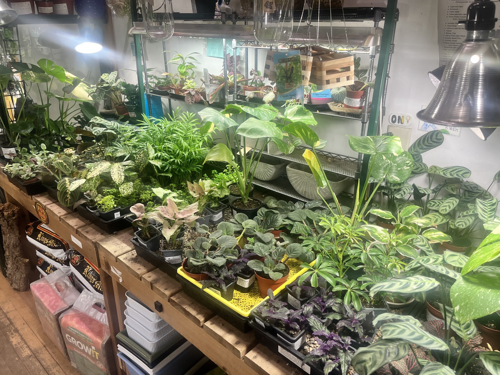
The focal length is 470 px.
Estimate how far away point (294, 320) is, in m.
1.381
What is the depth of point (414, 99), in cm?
200.0
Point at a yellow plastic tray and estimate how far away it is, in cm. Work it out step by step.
Position in the image: (254, 293)
Opposite edges: (179, 275), (315, 262)
Size in the image = √((315 - 179)² + (275 - 262)²) = 137 px
Real size ≈ 45.5 cm
Distance from the camera = focal length × real size / size in the image = 470 × 45.5 / 137 = 156.1 cm
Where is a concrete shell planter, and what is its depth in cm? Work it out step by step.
Position in the image: (309, 182)
Opposite edges: (286, 174), (345, 188)
Size in the image = √((345 - 286)² + (188 - 174)²) = 61 px
Real size ≈ 26.6 cm
Distance from the camera = focal length × real size / size in the image = 470 × 26.6 / 61 = 205.0 cm
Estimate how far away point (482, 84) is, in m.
1.241
